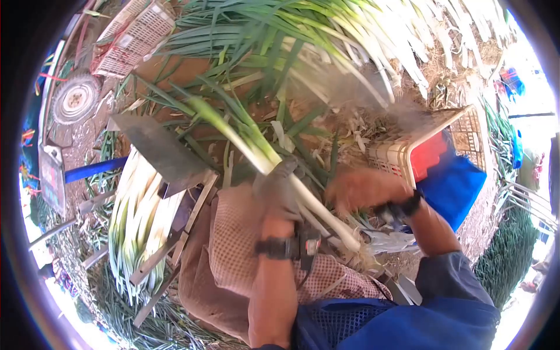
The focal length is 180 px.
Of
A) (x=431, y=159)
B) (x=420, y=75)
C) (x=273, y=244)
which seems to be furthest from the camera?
(x=431, y=159)

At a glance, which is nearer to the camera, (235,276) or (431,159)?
(235,276)

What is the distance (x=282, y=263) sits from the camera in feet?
0.83

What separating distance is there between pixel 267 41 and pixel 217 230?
602mm

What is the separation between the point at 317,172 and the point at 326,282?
429mm

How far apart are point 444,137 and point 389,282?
2.137ft

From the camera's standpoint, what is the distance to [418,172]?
542mm

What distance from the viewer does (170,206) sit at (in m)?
0.37

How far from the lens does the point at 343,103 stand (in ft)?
1.87

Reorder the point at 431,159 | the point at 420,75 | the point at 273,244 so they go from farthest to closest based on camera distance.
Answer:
the point at 431,159
the point at 420,75
the point at 273,244

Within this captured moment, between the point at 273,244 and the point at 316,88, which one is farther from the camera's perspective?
the point at 316,88

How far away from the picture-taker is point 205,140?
666 mm

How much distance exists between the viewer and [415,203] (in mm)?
265

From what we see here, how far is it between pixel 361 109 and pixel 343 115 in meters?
0.08

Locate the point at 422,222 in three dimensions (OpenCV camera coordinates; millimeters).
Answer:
(245, 85, 262)

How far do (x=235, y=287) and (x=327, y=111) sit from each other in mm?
645

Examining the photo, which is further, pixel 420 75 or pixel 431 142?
pixel 431 142

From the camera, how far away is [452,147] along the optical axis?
1.807ft

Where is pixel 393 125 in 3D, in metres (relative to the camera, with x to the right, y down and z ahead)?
(0.430, -0.219, 0.646)

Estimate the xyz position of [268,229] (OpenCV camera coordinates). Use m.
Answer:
(-0.037, 0.079, 0.266)

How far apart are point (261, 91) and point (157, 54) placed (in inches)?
25.89

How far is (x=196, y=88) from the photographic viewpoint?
1.961 feet

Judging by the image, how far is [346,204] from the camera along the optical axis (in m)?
0.29
